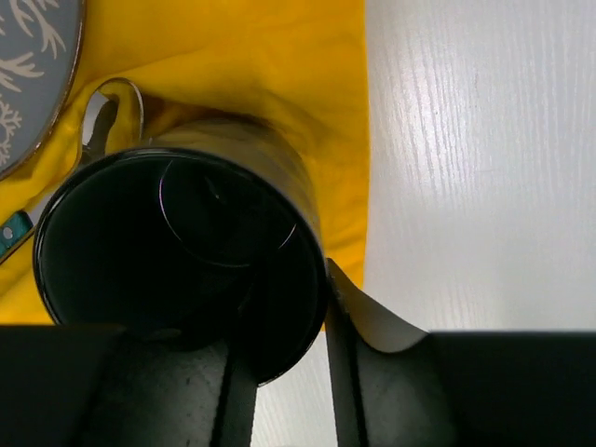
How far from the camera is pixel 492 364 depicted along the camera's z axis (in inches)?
1.24

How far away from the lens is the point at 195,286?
0.167 metres

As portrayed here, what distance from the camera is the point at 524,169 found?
0.589 ft

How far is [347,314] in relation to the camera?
89 millimetres

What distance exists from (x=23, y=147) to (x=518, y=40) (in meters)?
0.226

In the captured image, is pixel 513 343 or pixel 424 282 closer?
pixel 513 343

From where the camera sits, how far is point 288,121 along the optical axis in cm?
16.5

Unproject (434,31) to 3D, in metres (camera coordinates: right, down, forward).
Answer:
(0.058, -0.083, 0.156)

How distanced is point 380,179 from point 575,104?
9.4 centimetres

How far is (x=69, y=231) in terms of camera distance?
116 mm

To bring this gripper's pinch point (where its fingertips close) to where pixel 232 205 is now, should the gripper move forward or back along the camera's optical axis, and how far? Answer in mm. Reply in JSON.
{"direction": "forward", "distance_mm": 26}

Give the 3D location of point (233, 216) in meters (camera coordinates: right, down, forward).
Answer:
(-0.032, -0.003, 0.178)

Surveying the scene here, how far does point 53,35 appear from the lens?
0.148 m

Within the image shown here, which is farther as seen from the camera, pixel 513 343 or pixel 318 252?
pixel 318 252

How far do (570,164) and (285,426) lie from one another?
23.7 cm

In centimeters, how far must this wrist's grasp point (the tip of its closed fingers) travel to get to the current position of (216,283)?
4.6

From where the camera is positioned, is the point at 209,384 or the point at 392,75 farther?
the point at 392,75

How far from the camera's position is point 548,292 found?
0.207m

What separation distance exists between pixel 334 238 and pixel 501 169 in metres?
0.090

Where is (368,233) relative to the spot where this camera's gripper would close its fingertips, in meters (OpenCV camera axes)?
(0.039, -0.013, 0.045)

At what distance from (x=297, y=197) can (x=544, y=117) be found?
13.4cm

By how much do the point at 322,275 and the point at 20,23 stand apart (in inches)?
6.34

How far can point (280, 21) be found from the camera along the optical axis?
15.0cm

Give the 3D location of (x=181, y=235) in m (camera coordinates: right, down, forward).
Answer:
(-0.059, 0.006, 0.181)

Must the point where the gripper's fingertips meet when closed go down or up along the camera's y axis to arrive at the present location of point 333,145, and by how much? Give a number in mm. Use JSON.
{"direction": "up", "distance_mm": 55}

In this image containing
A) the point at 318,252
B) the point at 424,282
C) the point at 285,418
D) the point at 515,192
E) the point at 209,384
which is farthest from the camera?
the point at 285,418

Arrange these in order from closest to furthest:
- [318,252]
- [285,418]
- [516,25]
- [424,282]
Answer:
1. [318,252]
2. [516,25]
3. [424,282]
4. [285,418]
